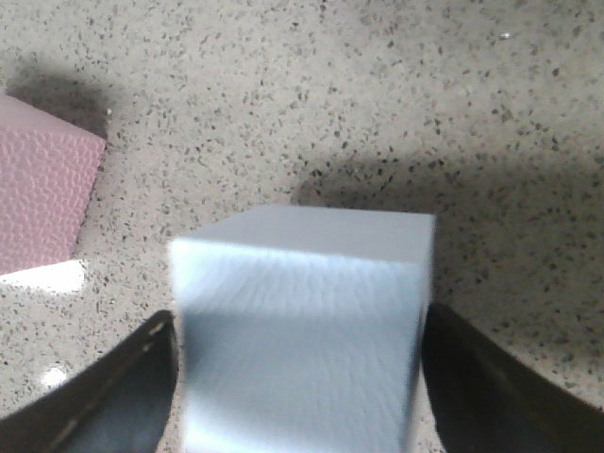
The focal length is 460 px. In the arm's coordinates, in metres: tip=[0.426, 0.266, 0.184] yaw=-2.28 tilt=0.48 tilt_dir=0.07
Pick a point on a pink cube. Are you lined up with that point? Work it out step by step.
Pink cube: pixel (49, 158)
Where the gripper would land: (310, 343)
Gap right in the picture ≈ -0.112 m
Gap up in the picture ≈ 0.055 m
Picture right, in the arm's axes = (cos(yaw), sin(yaw)) = (cos(-2.28), sin(-2.28)) = (-0.651, -0.759)
Picture up, in the arm's axes = (-sin(yaw), cos(yaw)) = (0.759, -0.651)
Move = gap right × picture right + gap up × picture up = -0.112 × (-0.651, -0.759) + 0.055 × (0.759, -0.651) = (0.115, 0.049) m
Target = tip + move = (0.426, 0.266) + (0.115, 0.049) = (0.541, 0.315) m
Distance to move = √(0.115² + 0.049²) = 0.125 m
Lined up (within 0.02 m)? 0.125 ≥ 0.02, so no
